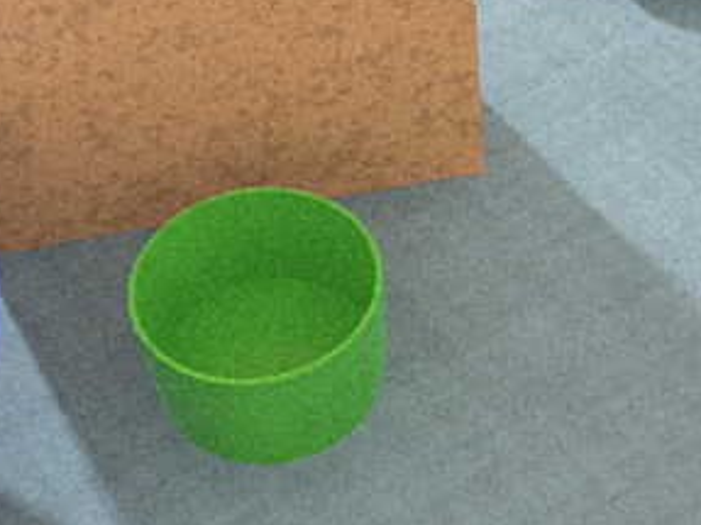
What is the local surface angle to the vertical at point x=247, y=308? 90°
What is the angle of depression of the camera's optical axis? 49°
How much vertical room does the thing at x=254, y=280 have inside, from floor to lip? 27 mm
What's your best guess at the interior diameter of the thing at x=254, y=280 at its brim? 51 mm
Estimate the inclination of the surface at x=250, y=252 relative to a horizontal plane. 85°
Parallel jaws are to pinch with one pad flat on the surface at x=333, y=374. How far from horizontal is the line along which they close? 2°
